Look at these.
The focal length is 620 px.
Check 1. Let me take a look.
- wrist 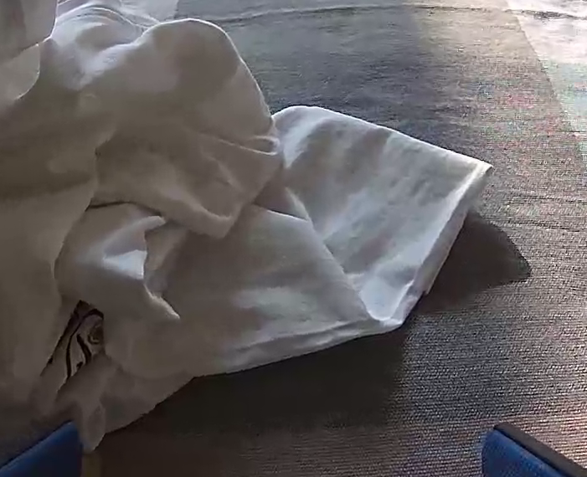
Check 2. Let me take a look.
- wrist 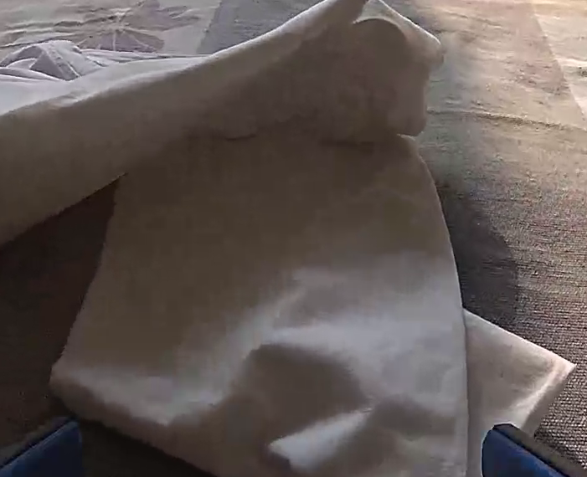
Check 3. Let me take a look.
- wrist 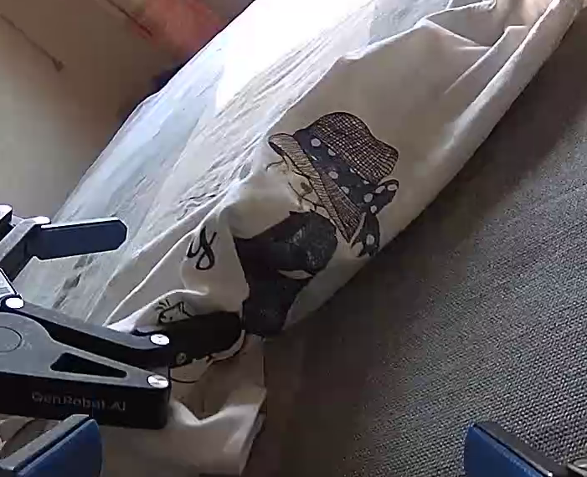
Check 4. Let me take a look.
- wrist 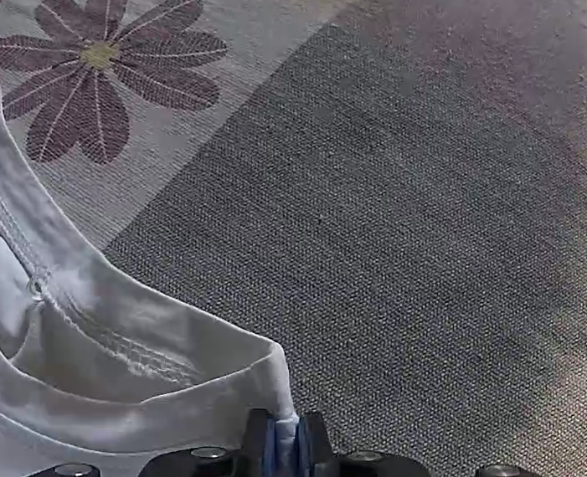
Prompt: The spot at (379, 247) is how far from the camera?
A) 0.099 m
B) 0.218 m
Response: B

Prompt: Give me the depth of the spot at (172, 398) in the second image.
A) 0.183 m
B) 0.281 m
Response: A

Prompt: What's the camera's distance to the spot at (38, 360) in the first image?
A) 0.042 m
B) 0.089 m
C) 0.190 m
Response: C

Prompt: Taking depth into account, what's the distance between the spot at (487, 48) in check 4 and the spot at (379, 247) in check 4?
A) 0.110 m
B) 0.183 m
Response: A

